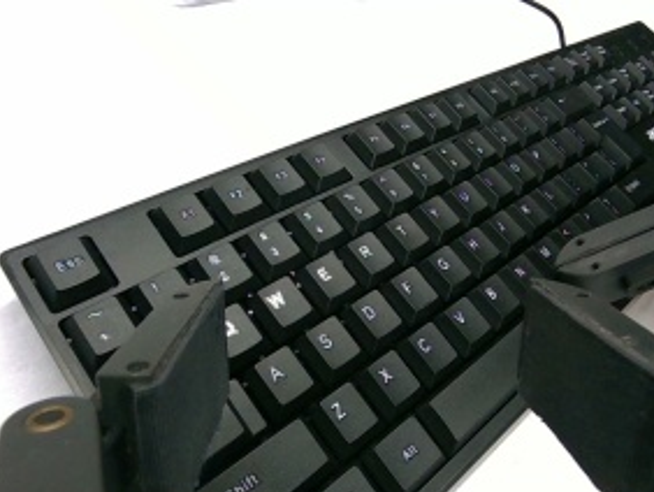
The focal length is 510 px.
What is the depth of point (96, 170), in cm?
18.5
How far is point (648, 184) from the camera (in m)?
0.252
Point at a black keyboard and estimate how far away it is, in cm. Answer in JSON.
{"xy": [376, 237], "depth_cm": 18.6}
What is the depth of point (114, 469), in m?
0.065
